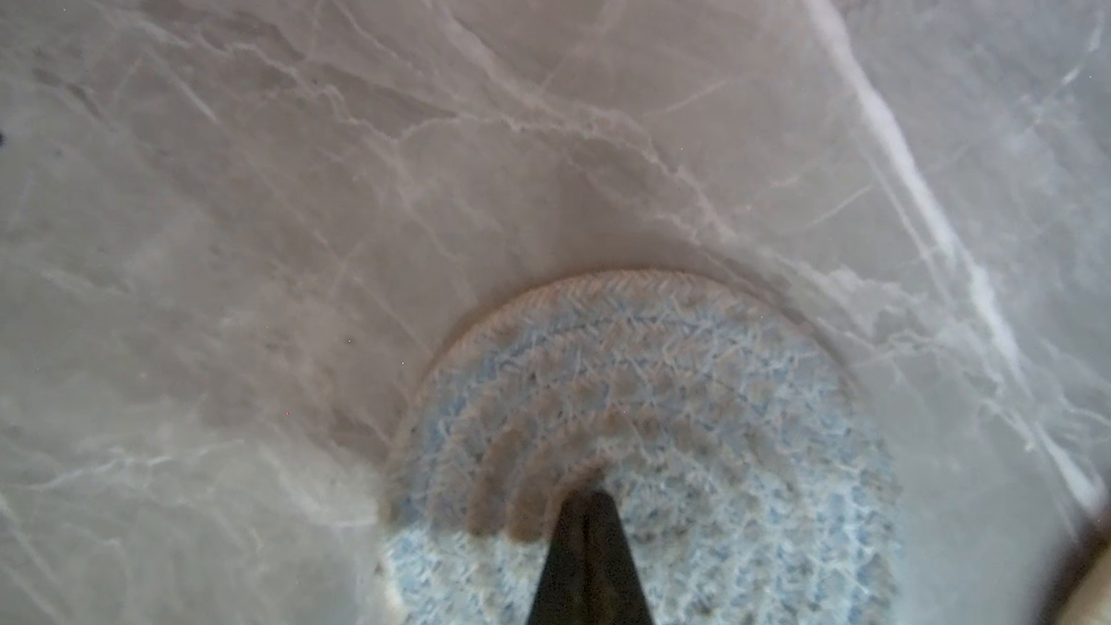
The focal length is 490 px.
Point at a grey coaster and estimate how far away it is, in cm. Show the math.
Position in the image: (633, 383)
Edges: (392, 481), (892, 478)
Apparent size = sqrt((892 - 392)^2 + (481 - 478)^2) = 500 px
True size ≈ 10.1 cm
Depth = focal length * true size / apparent size = 490 * 10.1 / 500 = 9.9 cm
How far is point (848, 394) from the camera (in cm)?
9.7
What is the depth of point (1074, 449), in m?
0.10
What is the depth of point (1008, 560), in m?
0.10
